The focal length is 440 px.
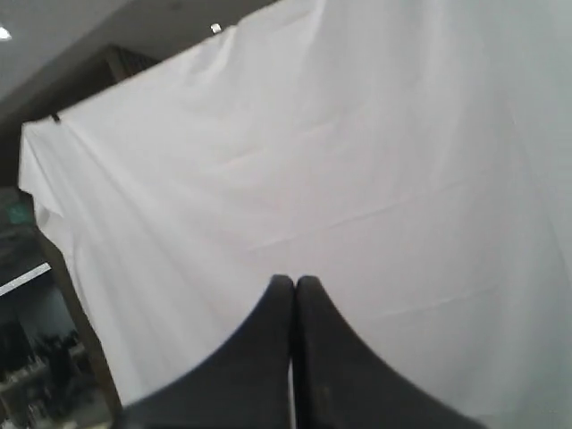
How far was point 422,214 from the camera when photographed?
2.859ft

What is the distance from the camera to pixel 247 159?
0.899 m

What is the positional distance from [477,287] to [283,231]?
1.317ft

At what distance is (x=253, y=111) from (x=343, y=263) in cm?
36.4

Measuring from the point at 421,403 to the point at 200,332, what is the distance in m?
0.985

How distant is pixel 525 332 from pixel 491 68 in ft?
1.663

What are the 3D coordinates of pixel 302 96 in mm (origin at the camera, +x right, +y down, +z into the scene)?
(34, -197, 859)

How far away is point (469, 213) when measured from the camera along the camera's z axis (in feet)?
2.806

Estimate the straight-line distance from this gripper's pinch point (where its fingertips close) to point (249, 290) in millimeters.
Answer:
847

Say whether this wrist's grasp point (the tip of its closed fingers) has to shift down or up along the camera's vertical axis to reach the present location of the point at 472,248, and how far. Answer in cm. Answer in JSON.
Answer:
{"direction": "down", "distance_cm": 6.6}

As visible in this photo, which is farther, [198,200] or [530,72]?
[198,200]

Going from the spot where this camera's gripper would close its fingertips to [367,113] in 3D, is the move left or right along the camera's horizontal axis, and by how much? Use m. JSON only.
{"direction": "right", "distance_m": 0.156}

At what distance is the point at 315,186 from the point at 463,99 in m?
0.317

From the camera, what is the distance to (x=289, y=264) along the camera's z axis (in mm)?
935

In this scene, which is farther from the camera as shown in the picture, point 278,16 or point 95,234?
point 95,234

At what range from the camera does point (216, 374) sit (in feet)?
0.232

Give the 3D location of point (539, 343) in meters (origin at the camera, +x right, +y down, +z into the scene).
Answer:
(0.491, 0.283, 0.858)

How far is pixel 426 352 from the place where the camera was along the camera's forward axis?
0.922 meters

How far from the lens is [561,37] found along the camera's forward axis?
752mm

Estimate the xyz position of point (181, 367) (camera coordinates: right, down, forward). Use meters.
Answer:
(-0.234, 0.388, 1.007)

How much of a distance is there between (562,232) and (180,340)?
2.674 ft

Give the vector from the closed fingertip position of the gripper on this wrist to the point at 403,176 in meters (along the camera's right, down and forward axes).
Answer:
(0.230, -0.074, 0.742)

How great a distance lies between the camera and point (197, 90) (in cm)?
91.5

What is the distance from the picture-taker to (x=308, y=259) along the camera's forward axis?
92.7 cm

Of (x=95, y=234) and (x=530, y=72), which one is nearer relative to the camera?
(x=530, y=72)
